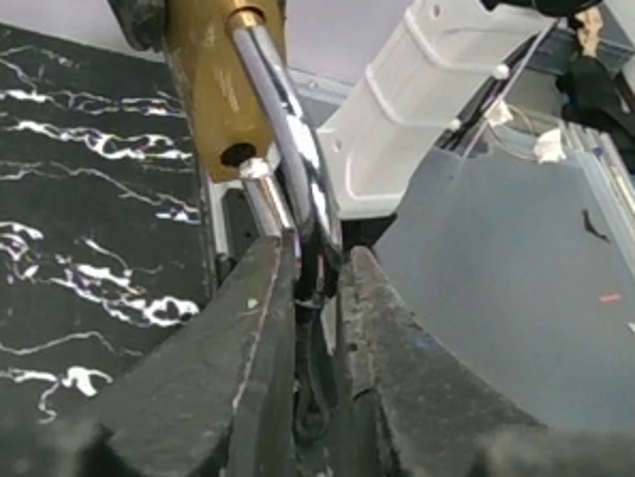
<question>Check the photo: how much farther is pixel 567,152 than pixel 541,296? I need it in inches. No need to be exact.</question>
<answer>Approx. 8 inches.</answer>
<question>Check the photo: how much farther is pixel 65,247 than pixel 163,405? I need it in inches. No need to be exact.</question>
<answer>Approx. 23 inches.</answer>
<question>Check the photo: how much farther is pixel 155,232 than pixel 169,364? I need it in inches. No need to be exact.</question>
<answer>Approx. 25 inches.</answer>
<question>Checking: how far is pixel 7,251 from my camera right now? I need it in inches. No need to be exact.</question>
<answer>Approx. 26 inches.</answer>
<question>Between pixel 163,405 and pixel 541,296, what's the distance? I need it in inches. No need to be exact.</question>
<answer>Approx. 34 inches.</answer>
